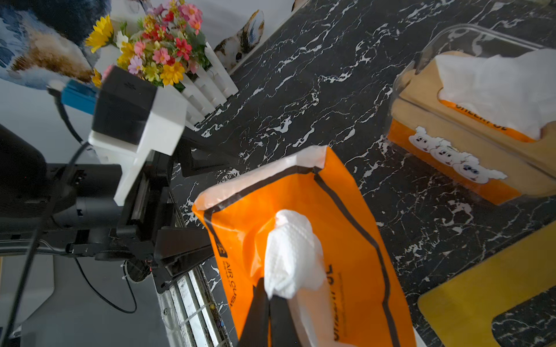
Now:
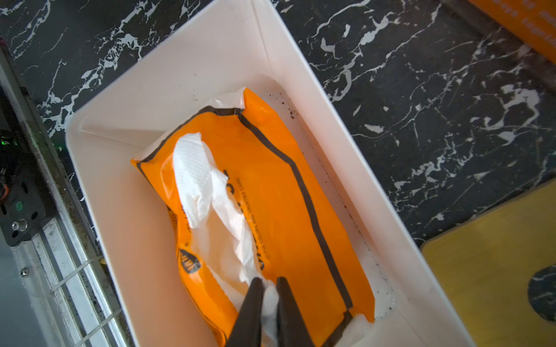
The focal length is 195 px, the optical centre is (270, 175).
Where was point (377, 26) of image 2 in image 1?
[372, 167]
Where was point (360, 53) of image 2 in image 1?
[364, 181]
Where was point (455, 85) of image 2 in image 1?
[421, 200]
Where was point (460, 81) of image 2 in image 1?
[423, 197]
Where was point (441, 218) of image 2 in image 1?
[428, 280]
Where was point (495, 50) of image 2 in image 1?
[440, 181]
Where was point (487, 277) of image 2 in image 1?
[465, 321]
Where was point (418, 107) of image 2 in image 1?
[402, 211]
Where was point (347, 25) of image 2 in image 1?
[355, 167]
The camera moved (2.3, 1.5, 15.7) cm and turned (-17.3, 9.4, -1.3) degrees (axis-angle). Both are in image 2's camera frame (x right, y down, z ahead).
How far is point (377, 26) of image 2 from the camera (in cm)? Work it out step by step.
Match in image 1: (372, 167)
Lens distortion: small, but non-square pixels can throw off triangulation
Estimated depth ≈ 17.0 cm
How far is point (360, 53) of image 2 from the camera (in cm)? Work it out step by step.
Match in image 1: (364, 181)
Lens distortion: small, but non-square pixels can throw off triangulation
Estimated depth ≈ 17.2 cm
